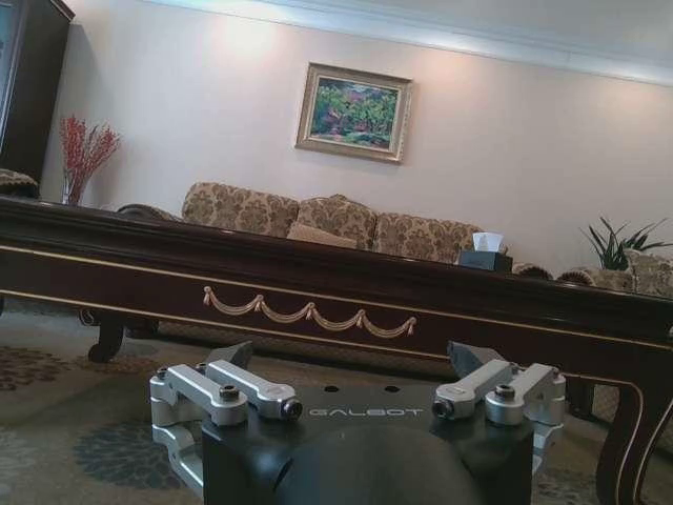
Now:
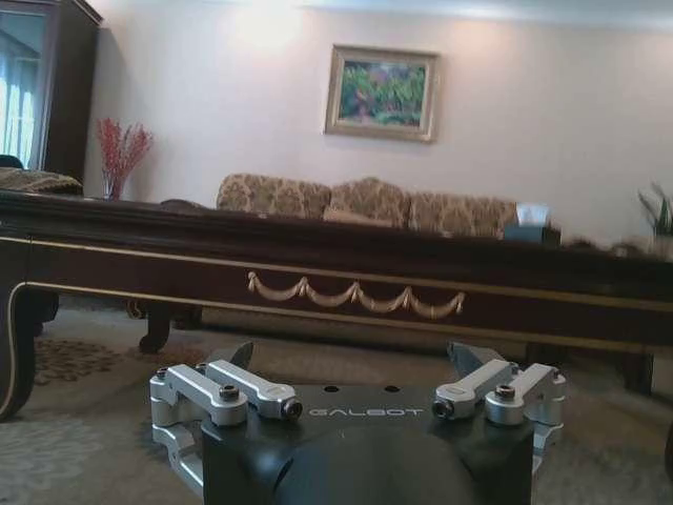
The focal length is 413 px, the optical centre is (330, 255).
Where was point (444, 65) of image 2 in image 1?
[415, 92]
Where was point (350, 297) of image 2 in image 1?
[305, 315]
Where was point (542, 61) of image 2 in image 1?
[506, 95]
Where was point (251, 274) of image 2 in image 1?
[207, 288]
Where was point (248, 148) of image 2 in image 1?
[218, 157]
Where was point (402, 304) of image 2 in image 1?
[355, 324]
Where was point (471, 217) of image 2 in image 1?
[434, 239]
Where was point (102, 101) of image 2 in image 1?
[68, 98]
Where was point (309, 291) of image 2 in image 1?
[264, 308]
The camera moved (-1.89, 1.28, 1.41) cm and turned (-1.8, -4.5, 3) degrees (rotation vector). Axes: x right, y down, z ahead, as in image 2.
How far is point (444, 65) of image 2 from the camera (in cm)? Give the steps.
In image 1: (415, 92)
Lens distortion: small
With the camera's turn undone = (415, 92) rotated by (1.8, 4.5, -3) degrees = (441, 68)
Shift in x = 441 - 444 = -3 px, too small to triangulate
Depth by eye ≈ 309.7 cm
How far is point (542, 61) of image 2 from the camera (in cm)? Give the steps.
In image 1: (506, 95)
Lens distortion: small
With the camera's turn undone = (506, 95) rotated by (1.8, 4.5, -3) degrees = (539, 63)
Shift in x = 539 - 542 = -3 px, too small to triangulate
Depth by eye ≈ 305.5 cm
